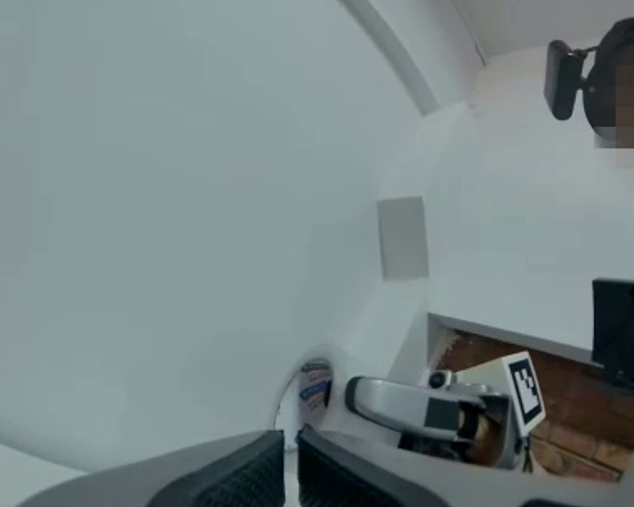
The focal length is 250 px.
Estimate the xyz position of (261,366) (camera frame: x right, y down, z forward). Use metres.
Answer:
(-0.132, 0.267, 0.546)

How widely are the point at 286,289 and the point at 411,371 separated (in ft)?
1.429

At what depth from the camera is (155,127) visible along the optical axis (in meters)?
0.446

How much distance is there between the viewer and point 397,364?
0.624m

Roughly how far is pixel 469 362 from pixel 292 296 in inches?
22.43

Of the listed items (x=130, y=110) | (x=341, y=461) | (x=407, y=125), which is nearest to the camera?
(x=341, y=461)

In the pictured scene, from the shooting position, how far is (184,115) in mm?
482

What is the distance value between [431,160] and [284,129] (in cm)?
44.3

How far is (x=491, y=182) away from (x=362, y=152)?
1.500 ft

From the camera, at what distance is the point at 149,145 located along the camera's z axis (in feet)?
1.437

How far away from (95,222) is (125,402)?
360mm

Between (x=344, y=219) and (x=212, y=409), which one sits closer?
(x=212, y=409)

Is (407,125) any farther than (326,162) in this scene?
Yes

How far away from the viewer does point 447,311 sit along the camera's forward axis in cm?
64.6

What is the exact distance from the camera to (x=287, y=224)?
61.9 centimetres

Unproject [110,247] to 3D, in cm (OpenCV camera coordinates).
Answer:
(-37.9, -2.6, 38.5)

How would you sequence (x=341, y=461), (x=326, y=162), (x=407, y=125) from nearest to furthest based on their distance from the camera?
(x=341, y=461)
(x=326, y=162)
(x=407, y=125)

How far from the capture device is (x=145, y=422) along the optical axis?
0.373 metres

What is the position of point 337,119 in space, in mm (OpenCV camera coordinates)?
(66, -406, 742)

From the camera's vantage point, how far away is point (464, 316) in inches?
23.90

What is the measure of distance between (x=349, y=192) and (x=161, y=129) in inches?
20.07

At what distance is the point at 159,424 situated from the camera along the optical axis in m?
0.389

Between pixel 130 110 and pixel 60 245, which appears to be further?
pixel 130 110
